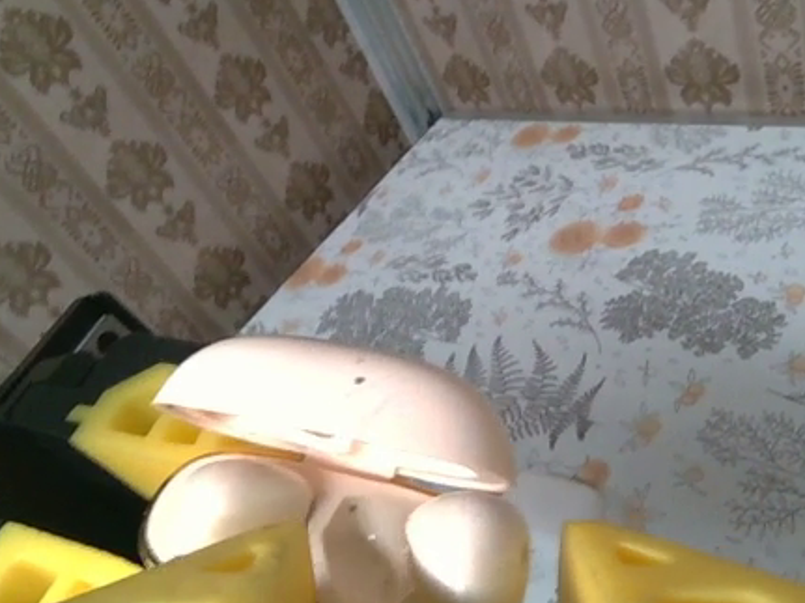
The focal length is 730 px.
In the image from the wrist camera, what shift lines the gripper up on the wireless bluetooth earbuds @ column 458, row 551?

right: 0.3 cm, then up: 0.6 cm

